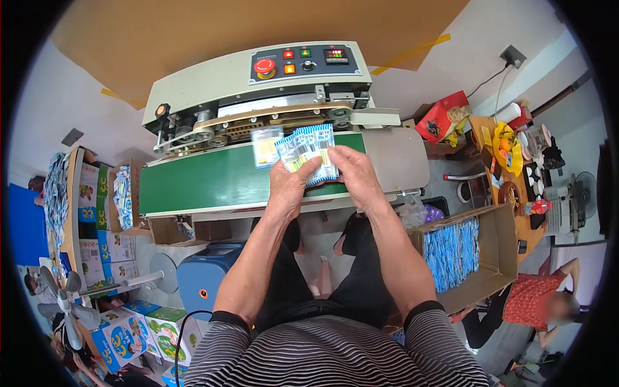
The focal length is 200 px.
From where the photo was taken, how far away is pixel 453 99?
2.355 feet

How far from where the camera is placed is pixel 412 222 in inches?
31.53

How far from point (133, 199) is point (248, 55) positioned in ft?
2.896

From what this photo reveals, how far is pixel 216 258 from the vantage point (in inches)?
26.13

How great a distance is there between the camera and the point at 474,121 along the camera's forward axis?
25.11 inches

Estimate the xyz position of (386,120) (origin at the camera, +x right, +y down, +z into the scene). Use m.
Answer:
(0.174, -0.161, 0.414)

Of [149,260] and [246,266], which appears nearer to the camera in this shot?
[246,266]

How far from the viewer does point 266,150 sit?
414 millimetres

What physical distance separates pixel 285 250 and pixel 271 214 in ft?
0.897

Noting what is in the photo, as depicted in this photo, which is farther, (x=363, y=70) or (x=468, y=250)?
(x=468, y=250)

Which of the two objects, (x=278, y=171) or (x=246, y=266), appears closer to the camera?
(x=246, y=266)

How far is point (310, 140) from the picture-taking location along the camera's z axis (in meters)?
0.352

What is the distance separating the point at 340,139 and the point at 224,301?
50.4 centimetres

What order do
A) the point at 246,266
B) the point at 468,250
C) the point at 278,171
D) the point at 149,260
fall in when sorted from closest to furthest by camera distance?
1. the point at 246,266
2. the point at 278,171
3. the point at 468,250
4. the point at 149,260

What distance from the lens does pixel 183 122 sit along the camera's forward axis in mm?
359

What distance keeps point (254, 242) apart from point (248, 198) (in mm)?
143

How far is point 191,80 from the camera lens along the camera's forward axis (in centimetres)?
34.2

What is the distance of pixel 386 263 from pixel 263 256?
0.223 metres

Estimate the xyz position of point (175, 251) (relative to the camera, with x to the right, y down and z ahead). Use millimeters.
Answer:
(-854, 385, 980)

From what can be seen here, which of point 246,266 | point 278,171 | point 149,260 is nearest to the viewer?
point 246,266

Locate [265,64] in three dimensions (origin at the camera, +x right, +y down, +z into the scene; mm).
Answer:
(-90, -243, 319)

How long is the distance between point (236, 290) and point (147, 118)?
0.441 metres

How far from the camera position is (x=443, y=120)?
0.812 m
